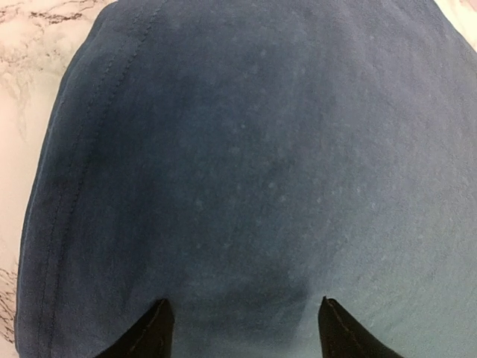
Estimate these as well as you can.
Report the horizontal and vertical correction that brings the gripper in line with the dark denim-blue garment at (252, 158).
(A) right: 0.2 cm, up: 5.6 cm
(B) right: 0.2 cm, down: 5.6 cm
A
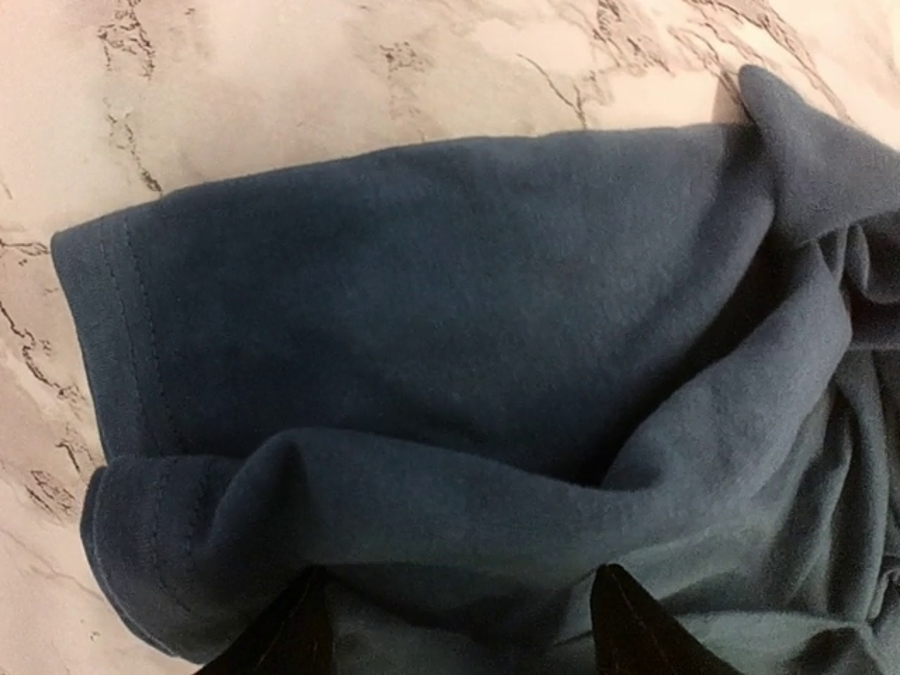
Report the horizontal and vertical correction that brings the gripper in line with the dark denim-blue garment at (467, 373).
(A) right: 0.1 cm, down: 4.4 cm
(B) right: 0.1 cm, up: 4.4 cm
B
